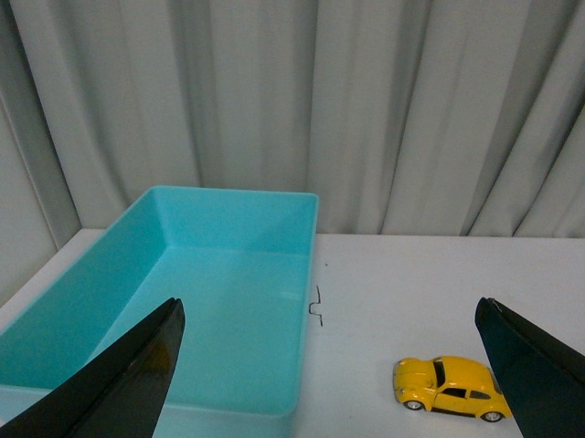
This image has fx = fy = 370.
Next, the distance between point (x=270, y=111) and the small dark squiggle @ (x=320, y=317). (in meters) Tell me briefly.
approx 0.275 m

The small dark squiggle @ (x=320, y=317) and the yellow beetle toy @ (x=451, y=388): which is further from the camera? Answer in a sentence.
The small dark squiggle is further away.

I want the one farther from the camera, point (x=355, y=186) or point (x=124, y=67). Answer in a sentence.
Point (x=355, y=186) is further.

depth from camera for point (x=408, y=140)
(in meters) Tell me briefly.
About 0.492 m.

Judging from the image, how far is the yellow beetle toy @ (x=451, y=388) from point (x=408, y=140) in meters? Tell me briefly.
About 0.311 m apart.

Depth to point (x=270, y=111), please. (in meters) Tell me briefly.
Around 0.488 m.

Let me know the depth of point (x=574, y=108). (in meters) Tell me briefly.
Estimated at 0.487 m.

